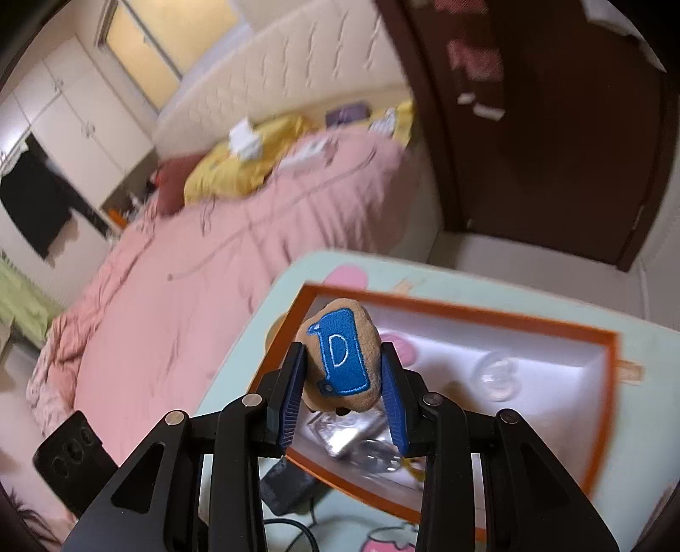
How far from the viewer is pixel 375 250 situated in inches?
23.89

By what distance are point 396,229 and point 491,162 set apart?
0.368 metres

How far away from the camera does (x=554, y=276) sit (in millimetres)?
673

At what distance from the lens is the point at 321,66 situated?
1.949 feet

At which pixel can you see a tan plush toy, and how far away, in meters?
[336, 331], 0.117 meters

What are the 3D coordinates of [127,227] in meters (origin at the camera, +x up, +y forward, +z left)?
(0.381, 1.315, 1.416)

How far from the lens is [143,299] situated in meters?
0.814

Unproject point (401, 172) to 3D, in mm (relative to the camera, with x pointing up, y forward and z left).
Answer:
(291, 622, -167)

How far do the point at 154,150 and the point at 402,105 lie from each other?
1912 millimetres

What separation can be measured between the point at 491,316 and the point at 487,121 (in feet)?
2.106

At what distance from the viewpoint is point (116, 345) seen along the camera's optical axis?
2.494ft

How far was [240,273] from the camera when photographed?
1.933 feet

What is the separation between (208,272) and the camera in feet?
2.156

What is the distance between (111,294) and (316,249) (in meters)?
1.316

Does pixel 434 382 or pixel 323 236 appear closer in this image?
pixel 434 382

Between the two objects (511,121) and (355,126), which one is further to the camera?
(355,126)

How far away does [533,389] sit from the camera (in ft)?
0.529

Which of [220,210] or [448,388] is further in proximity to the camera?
[220,210]
